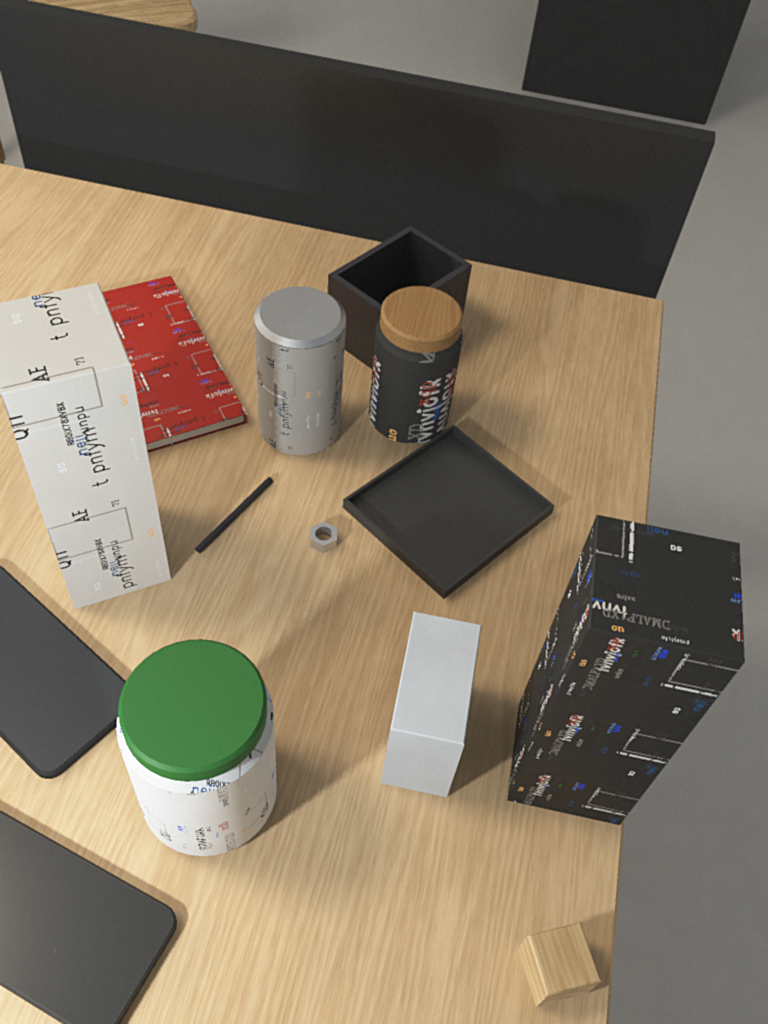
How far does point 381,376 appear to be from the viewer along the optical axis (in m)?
0.73

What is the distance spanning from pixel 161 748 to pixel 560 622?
221 millimetres

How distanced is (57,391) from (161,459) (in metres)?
0.24

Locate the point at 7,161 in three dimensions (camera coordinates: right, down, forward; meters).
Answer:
(-0.866, -0.806, 2.191)

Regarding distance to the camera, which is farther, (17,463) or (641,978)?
(641,978)

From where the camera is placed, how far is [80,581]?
638 mm

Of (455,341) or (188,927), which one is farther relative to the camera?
(455,341)

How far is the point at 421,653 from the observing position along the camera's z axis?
22.32 inches

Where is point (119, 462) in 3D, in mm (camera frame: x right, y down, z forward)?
(-157, -29, 567)

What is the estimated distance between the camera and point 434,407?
2.431ft

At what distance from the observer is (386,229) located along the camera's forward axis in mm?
1053

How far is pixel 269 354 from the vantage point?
678 millimetres

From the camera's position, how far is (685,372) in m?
1.92

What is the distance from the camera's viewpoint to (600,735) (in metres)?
0.51

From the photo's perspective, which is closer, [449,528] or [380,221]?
[449,528]

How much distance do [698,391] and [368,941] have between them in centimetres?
156.8

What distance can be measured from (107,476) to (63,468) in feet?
0.09
